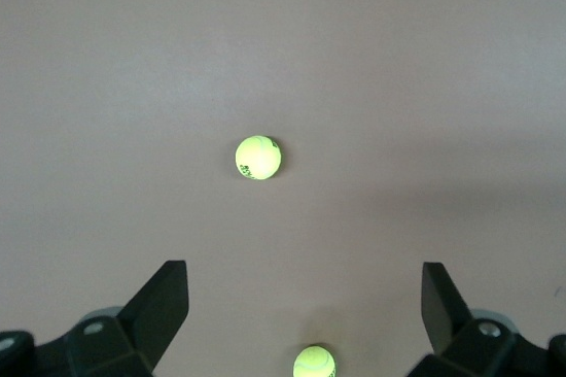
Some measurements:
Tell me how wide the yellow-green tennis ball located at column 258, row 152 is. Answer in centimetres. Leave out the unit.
6.6
